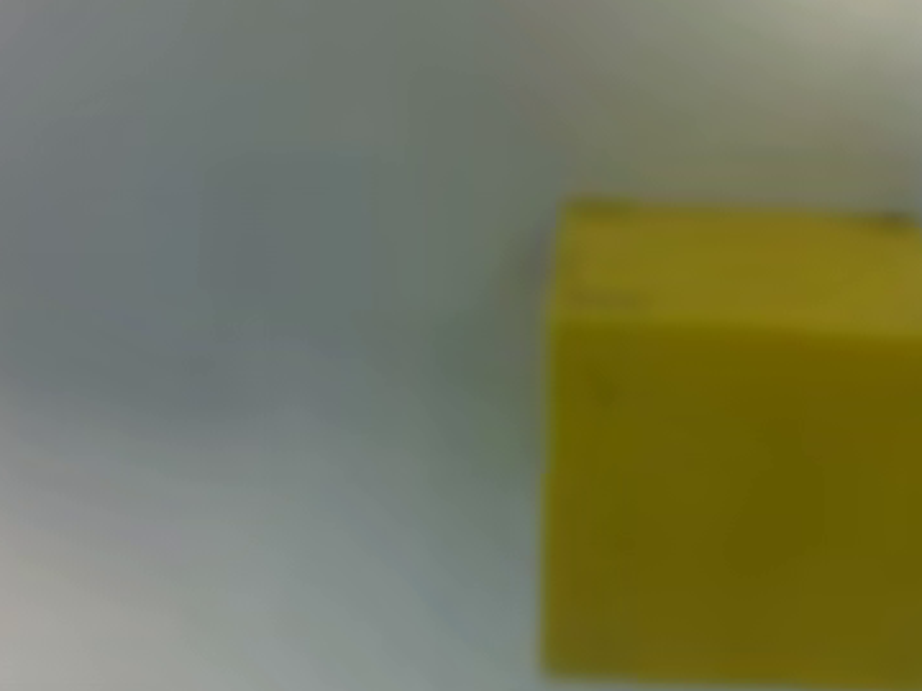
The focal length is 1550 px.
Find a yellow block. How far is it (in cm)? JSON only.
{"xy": [754, 444], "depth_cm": 13.6}
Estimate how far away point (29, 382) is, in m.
0.172
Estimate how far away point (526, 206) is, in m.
0.162
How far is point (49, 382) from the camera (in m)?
0.172
